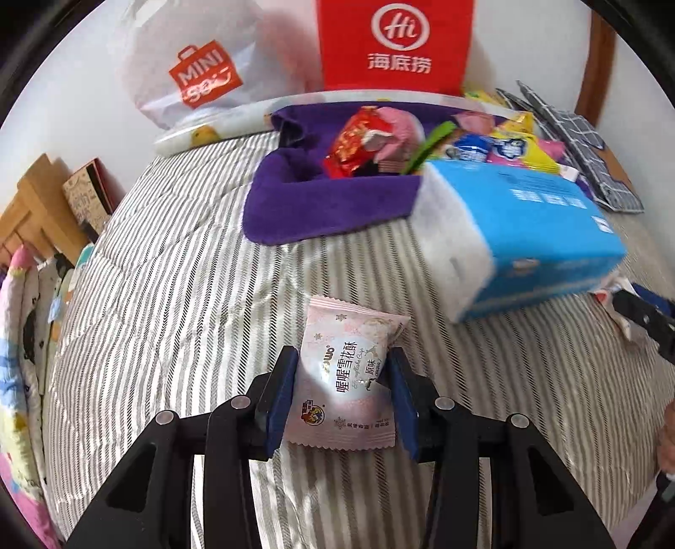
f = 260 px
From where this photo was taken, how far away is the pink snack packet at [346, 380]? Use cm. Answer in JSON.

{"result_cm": 10.4}

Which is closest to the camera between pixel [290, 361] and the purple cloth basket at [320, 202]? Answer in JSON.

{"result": "pixel [290, 361]"}

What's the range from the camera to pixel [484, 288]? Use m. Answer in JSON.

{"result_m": 0.108}

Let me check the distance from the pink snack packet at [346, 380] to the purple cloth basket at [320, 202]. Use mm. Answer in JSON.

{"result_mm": 110}

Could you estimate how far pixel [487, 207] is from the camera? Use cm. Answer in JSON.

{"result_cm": 11.0}

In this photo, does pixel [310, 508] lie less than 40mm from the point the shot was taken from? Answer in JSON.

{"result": false}

